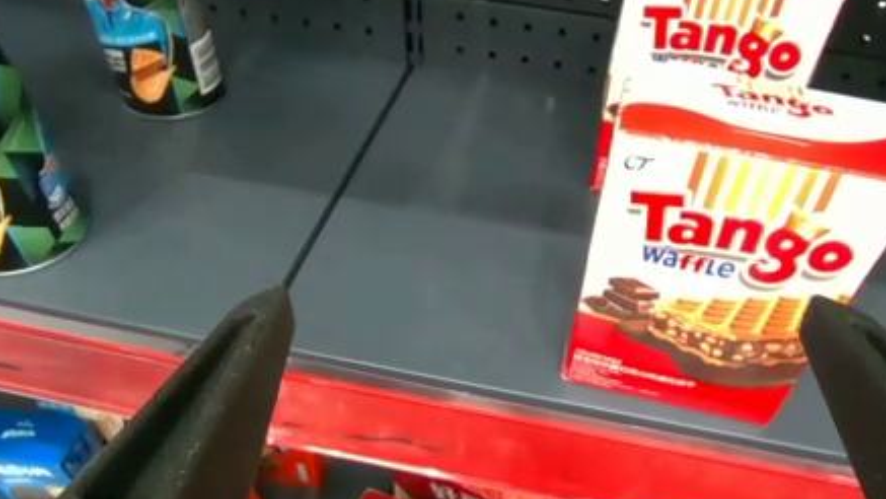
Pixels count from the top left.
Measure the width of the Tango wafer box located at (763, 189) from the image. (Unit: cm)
About 10 cm.
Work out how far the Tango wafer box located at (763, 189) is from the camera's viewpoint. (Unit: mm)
About 221 mm.
